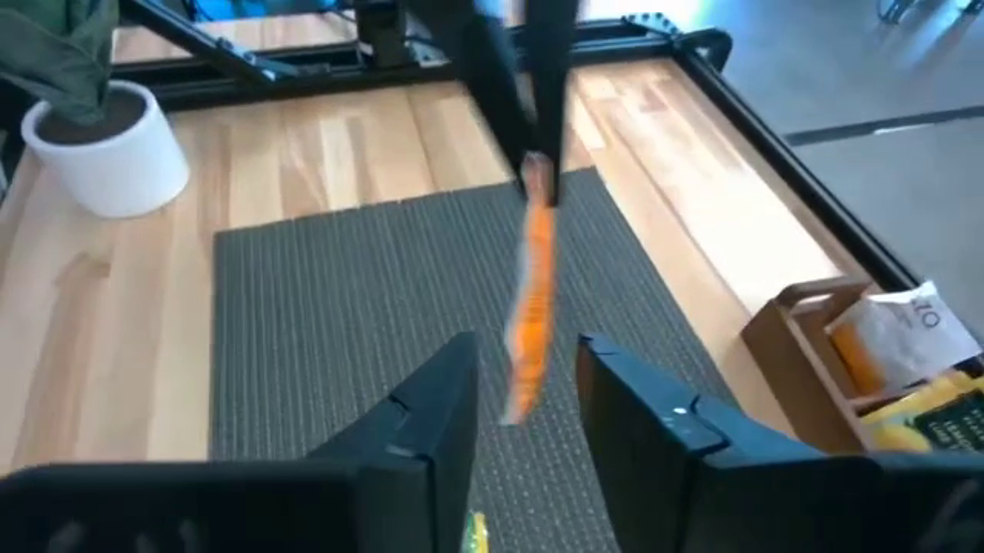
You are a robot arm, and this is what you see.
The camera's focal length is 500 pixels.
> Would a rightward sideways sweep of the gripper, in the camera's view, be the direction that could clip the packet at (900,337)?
yes
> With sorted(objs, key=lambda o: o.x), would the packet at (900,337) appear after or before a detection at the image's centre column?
after
